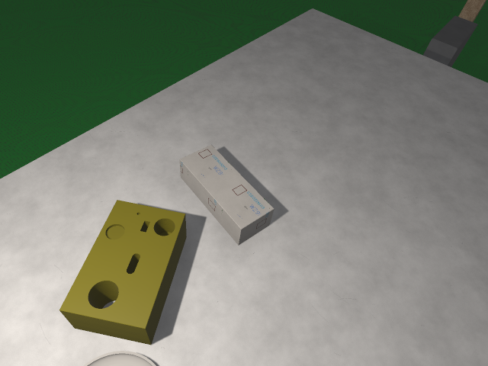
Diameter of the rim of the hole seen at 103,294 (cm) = 4.2
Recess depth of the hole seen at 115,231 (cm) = 0.5
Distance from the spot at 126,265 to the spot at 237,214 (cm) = 21.0
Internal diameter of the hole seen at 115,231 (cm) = 3.0
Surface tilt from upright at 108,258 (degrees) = 90
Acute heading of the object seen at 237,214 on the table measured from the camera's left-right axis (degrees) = 51
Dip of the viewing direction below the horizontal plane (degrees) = 50
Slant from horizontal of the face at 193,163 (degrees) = 0
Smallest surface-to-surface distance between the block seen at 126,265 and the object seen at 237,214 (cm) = 7.0
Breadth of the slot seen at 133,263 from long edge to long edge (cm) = 1.2
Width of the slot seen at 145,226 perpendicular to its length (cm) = 1.0
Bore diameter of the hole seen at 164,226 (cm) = 3.5
